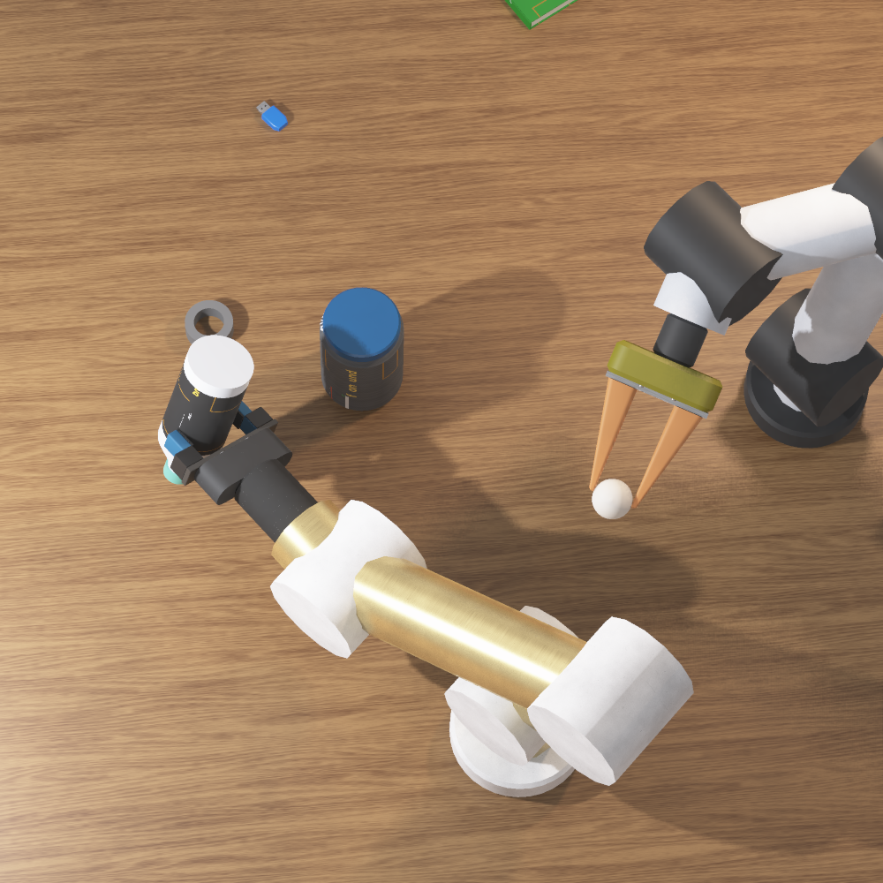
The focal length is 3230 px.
1. I want to know how far the ball @ x=612, y=499 is from the camera. Tell me briefly.
Roughly 3.16 m.
2. Camera-to-jar @ x=361, y=349 range? Tell me briefly.
I'd estimate 3.28 m.
3. what depth is the bottle @ x=207, y=396 at
Tell me briefly.
That's 3.15 m.
4. From this vantage point, how far off is pixel x=838, y=415? Tell me briefly.
Approximately 3.36 m.
